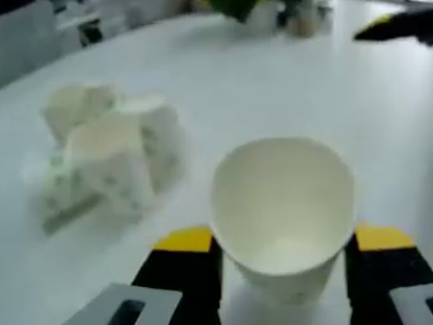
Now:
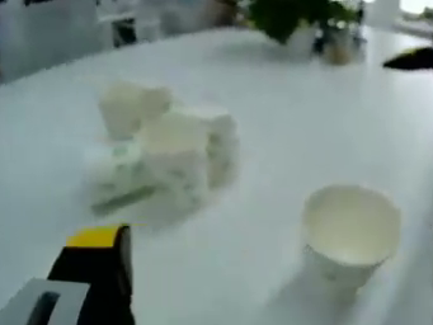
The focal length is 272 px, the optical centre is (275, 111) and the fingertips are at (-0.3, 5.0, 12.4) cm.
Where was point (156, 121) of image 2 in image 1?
[94, 122]
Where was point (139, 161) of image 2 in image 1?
[74, 171]
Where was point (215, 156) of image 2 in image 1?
[154, 153]
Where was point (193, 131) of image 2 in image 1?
[125, 128]
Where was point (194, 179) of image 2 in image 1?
[131, 182]
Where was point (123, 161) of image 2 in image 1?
[61, 173]
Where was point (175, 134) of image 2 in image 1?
[106, 134]
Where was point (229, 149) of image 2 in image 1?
[170, 142]
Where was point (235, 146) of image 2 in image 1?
[179, 139]
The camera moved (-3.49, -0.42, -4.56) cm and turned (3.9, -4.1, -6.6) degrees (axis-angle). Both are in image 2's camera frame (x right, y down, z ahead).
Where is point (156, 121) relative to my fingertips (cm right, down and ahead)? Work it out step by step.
Match in image 1: (94, 122)
Lens distortion: too large to triangulate
Depth ≈ 26.8 cm
Right of the camera ≈ -12.5 cm
Down from the camera ≈ 1.0 cm
From the fingertips = (right, down, depth) - fingertips = (-12.5, 1.0, 26.8) - (-0.3, 5.0, 12.4) = (-12.2, -4.0, 14.4) cm
Between the fingers? no
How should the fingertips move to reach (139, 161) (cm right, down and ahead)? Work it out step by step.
Match in image 1: (74, 171)
Lens distortion: too large to triangulate
Depth ≈ 25.7 cm
Right of the camera ≈ -14.3 cm
Down from the camera ≈ 5.3 cm
From the fingertips = (right, down, depth) - fingertips = (-14.3, 5.3, 25.7) - (-0.3, 5.0, 12.4) = (-14.0, 0.3, 13.3) cm
Between the fingers? no
